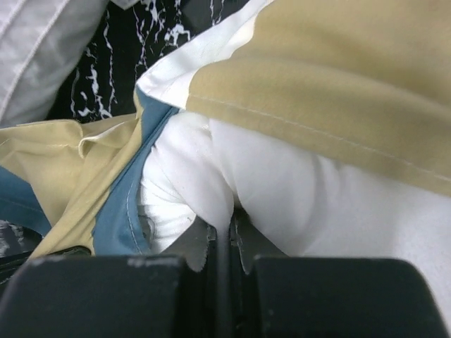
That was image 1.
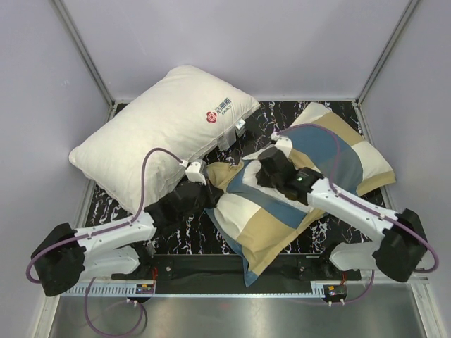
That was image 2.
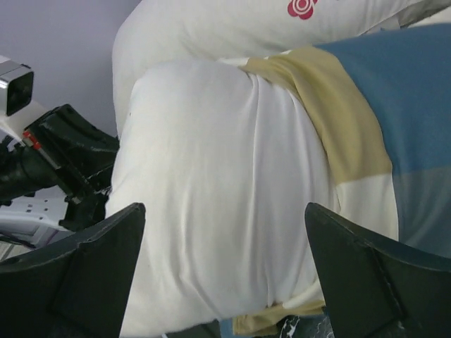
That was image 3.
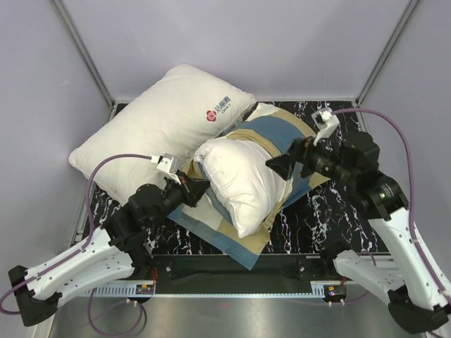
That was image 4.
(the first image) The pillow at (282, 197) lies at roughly 0.13 m from the camera.
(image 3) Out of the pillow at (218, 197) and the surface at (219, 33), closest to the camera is the pillow at (218, 197).
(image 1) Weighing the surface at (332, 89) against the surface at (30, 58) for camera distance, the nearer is the surface at (332, 89).
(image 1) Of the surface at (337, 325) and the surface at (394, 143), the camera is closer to the surface at (337, 325).
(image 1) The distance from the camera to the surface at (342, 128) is 0.13 m.
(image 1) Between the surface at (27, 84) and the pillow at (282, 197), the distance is 0.29 m.
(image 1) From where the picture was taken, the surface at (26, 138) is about 0.21 m away.
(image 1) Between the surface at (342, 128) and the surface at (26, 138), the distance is 0.22 m.
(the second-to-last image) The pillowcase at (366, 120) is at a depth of 0.23 m.
